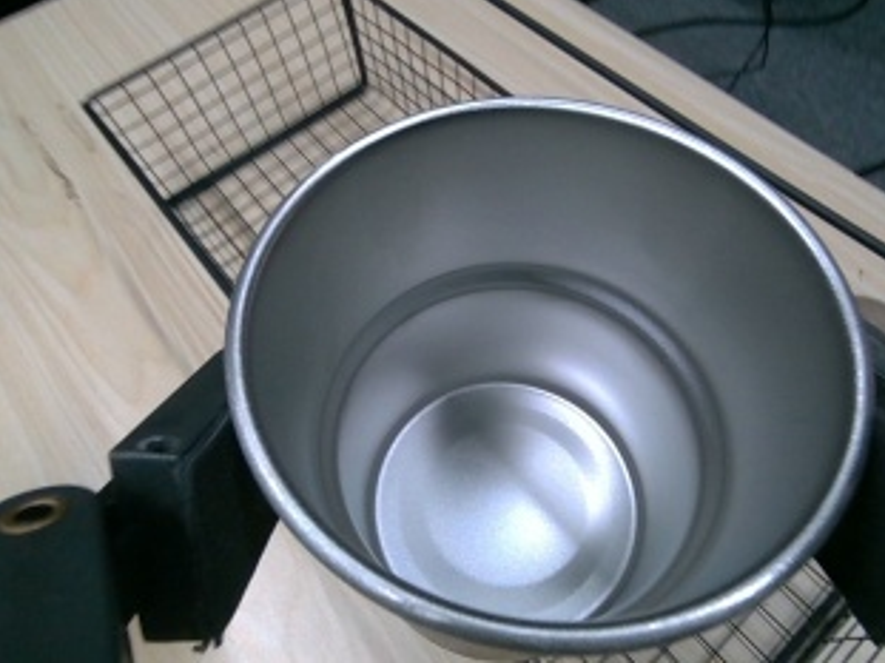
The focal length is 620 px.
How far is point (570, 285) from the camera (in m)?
0.108
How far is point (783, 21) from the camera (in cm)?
140.6
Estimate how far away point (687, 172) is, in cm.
8.6
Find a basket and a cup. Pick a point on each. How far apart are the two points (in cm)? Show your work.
Basket: at (229, 109), depth ≈ 38.8 cm
Cup: at (544, 408), depth ≈ 12.6 cm
Gap in the image plane ≈ 22.3 cm
Depth gap = 38.8 - 12.6 = 26.2 cm
Straight-line distance = √(gap in the image plane² + depth gap²) = √(22.3² + 26.2²) = 34.4 cm
